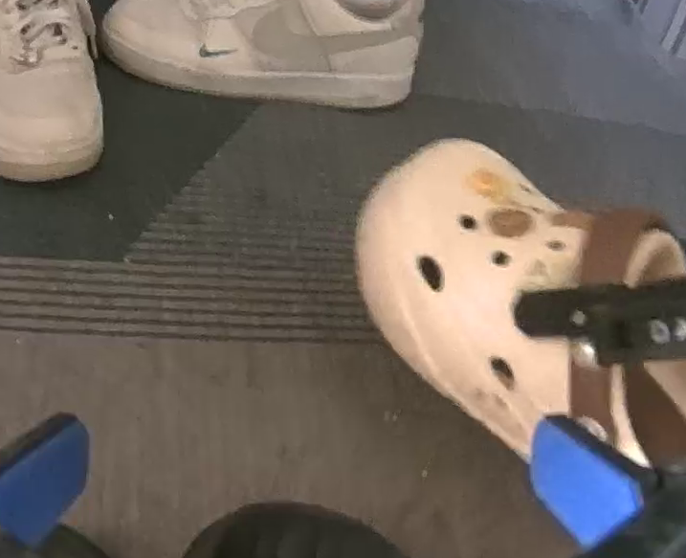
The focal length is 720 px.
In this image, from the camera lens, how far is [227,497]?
1.104 feet

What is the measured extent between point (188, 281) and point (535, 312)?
9.17 inches

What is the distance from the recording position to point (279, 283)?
447 mm

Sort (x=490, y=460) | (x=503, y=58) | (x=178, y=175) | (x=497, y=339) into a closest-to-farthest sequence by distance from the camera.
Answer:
(x=497, y=339) → (x=490, y=460) → (x=178, y=175) → (x=503, y=58)

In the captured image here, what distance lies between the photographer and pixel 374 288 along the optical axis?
34.6cm

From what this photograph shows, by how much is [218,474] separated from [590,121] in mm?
555

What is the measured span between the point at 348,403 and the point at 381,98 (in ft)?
1.043

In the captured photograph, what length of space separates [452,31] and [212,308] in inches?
20.51

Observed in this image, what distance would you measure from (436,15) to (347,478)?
63.1cm

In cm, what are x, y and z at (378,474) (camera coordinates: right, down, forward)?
(1.9, 10.2, 36.5)

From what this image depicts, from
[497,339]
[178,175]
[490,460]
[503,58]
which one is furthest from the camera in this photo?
[503,58]

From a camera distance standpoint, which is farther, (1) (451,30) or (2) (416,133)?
(1) (451,30)

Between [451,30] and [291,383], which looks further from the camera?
[451,30]

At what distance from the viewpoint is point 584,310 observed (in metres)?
0.248

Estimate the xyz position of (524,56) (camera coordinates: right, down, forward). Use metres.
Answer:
(0.213, -0.257, 0.788)

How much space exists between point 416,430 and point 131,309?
17.8 centimetres

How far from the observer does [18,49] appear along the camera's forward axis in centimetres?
46.2

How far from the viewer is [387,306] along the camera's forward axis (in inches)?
13.29

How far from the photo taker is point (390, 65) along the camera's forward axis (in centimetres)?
59.4

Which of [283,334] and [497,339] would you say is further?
[283,334]

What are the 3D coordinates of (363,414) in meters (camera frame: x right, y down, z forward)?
(0.011, 0.075, 0.391)

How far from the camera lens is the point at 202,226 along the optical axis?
0.468m

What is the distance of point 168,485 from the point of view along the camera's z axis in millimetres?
333
